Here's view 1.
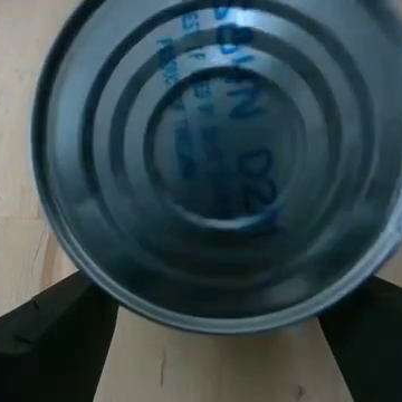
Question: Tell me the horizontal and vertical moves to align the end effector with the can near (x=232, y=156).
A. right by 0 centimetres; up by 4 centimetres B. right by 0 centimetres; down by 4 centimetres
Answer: A

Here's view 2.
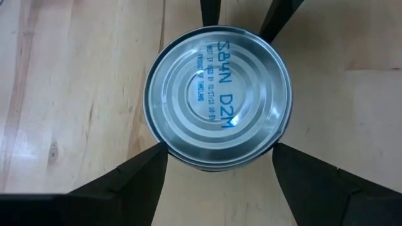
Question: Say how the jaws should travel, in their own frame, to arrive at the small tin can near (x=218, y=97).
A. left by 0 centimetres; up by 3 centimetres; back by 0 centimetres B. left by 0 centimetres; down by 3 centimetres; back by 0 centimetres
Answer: A

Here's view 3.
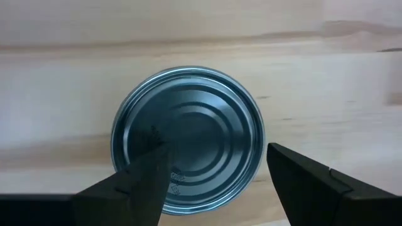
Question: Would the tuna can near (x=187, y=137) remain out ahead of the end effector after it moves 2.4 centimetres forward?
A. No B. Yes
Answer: A

